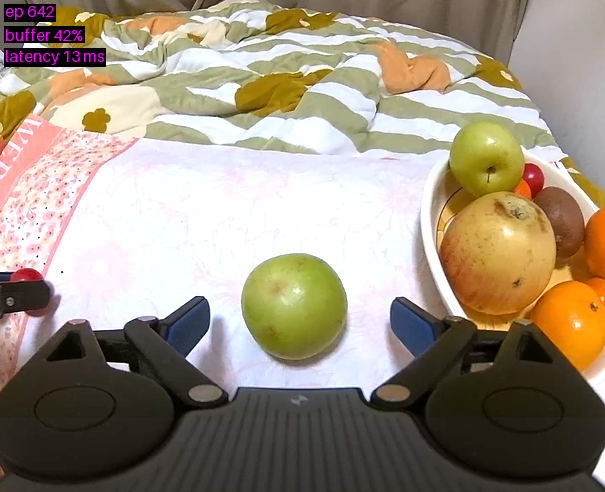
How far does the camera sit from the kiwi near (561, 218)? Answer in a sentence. The distance between the lens and the kiwi near (561, 218) is 17.2 cm.
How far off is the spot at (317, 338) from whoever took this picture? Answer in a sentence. The depth of the spot at (317, 338) is 14.4 cm.
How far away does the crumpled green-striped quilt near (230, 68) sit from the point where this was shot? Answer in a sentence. From the viewpoint of this photo, the crumpled green-striped quilt near (230, 68) is 62.0 cm away.
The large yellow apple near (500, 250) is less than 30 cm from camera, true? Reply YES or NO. YES.
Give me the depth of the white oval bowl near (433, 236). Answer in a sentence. From the viewpoint of this photo, the white oval bowl near (433, 236) is 17.1 cm away.
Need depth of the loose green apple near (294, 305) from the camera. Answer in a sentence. Measured from the camera, the loose green apple near (294, 305) is 13.8 cm away.
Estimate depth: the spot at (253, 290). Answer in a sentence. Seen from the camera, the spot at (253, 290) lies at a depth of 14.5 cm.
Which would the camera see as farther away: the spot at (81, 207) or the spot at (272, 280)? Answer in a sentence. Between the spot at (81, 207) and the spot at (272, 280), the more distant from the lens is the spot at (81, 207).
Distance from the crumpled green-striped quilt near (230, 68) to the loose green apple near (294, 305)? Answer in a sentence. The direct distance between the loose green apple near (294, 305) and the crumpled green-striped quilt near (230, 68) works out to 65.6 cm.
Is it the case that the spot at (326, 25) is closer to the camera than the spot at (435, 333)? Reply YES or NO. NO.
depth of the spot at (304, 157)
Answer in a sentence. The camera sees the spot at (304, 157) at a depth of 27.0 cm.
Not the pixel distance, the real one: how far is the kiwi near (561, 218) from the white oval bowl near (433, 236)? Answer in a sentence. In the real scene, the kiwi near (561, 218) and the white oval bowl near (433, 236) are separated by 11.2 cm, point to point.
